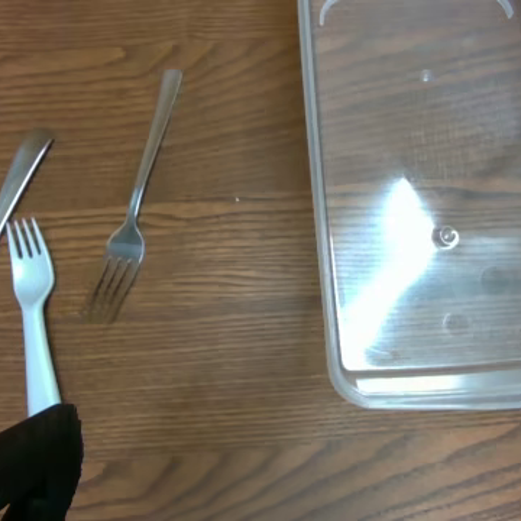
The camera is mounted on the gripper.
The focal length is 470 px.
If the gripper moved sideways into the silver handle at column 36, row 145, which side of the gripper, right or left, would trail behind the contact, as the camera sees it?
right
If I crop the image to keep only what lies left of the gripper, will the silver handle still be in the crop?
yes
